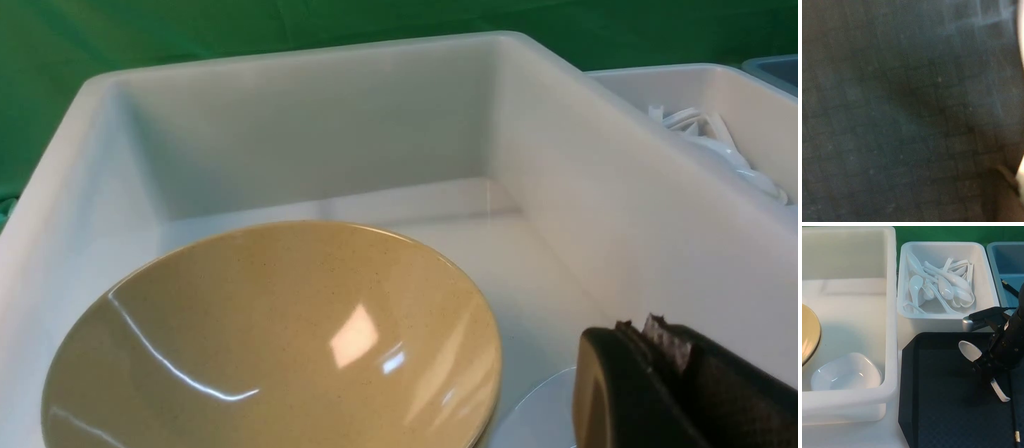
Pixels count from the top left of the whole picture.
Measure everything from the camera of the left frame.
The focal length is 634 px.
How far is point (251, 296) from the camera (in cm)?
41.7
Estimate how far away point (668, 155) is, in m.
0.39
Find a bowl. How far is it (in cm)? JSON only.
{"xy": [277, 345], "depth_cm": 41.3}
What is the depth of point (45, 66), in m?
0.59
